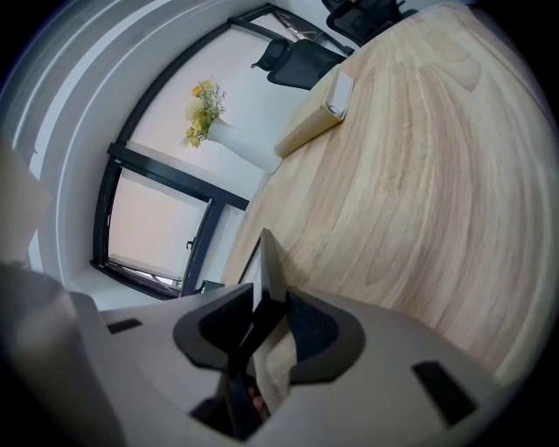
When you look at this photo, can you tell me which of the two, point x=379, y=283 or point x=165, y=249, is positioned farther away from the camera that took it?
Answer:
point x=165, y=249
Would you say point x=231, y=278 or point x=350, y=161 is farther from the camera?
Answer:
point x=231, y=278
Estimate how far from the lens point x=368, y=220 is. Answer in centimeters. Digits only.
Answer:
9.6
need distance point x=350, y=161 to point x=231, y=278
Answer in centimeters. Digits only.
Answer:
42.4
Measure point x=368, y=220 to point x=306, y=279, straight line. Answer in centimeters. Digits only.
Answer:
8.5
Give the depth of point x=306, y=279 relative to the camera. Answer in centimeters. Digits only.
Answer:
13.3
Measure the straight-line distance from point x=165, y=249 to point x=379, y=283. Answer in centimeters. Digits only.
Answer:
124.1
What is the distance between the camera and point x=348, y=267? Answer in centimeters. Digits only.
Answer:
9.8
